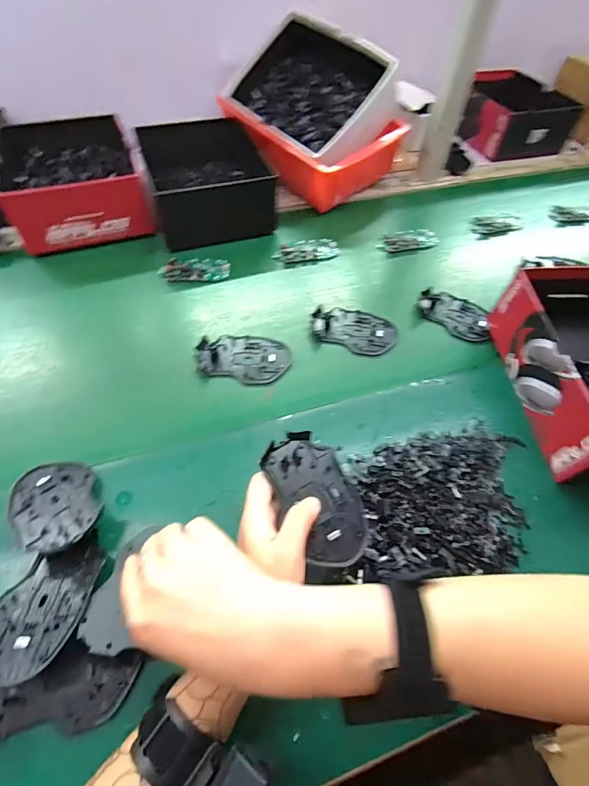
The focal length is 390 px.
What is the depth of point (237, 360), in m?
0.49
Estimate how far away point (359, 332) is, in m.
0.52
